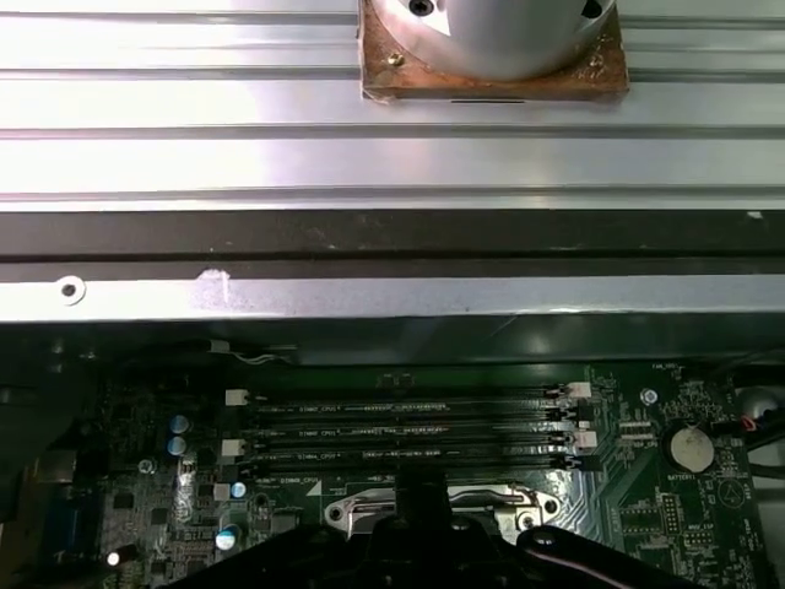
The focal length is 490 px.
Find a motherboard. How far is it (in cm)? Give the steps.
Location: (604, 453)
Endpoints: (106, 476), (750, 475)
Apparent span = √((750 − 106)² + (476 − 475)²) = 644 px
True span ≈ 29.2 cm
Depth = focal length × true span / apparent span = 490 × 29.2 / 644 = 22.2 cm
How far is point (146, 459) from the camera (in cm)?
21.2
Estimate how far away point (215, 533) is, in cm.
20.7
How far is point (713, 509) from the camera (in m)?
0.218
